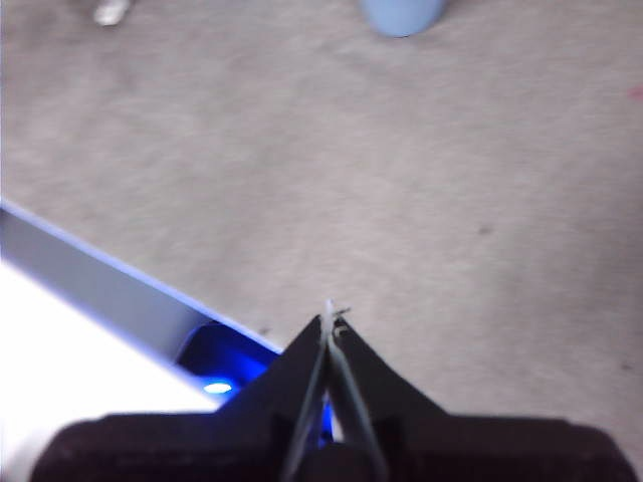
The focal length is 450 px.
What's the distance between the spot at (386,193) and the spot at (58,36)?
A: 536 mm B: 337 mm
B
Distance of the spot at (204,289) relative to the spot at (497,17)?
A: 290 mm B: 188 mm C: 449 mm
A
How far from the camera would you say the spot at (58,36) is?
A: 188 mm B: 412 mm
B
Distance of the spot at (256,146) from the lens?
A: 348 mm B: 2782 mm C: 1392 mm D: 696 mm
A
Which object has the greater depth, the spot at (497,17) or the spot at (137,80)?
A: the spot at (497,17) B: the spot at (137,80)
B
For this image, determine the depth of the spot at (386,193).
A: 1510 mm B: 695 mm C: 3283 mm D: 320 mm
D
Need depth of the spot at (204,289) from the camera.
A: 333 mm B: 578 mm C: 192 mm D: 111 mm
A
